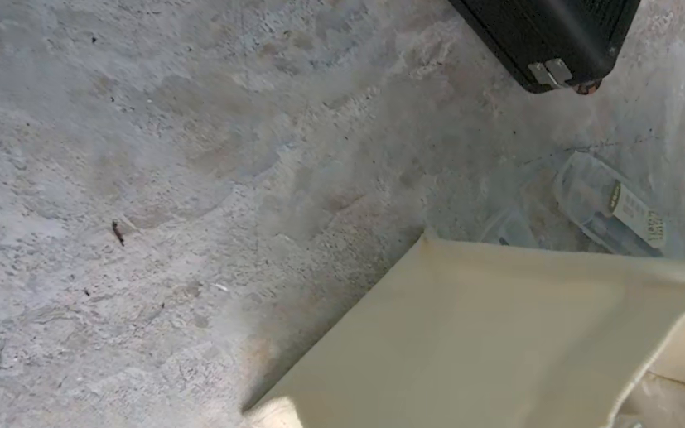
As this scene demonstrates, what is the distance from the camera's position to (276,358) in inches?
10.33

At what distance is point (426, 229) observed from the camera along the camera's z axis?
0.982 ft

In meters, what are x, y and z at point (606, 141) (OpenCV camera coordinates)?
(0.190, -0.048, 0.373)

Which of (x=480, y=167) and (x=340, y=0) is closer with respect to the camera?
(x=340, y=0)

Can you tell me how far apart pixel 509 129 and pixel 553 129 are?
4.1 cm

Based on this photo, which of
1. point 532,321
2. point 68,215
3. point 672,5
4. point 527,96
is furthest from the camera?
point 672,5

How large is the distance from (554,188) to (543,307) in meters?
0.167

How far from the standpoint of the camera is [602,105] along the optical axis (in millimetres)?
371

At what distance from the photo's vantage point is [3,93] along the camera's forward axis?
0.221 m

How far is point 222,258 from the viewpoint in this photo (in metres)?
0.252

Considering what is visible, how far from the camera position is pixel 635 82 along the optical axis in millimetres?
390

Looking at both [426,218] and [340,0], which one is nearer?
[340,0]

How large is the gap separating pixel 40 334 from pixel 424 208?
0.175m

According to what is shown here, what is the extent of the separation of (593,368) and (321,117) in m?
0.167

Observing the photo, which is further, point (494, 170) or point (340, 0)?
point (494, 170)

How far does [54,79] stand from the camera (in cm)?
22.7

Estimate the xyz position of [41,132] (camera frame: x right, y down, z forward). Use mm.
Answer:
(-104, -27, 226)

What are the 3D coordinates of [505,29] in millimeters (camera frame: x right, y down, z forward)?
(88, -91, 288)

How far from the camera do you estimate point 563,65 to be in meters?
0.282

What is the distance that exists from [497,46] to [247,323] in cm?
18.8

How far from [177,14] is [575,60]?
0.187m

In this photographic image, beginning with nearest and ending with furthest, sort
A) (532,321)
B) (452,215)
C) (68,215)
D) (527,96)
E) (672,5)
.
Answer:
(532,321), (68,215), (452,215), (527,96), (672,5)

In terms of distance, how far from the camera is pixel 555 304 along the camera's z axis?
194mm
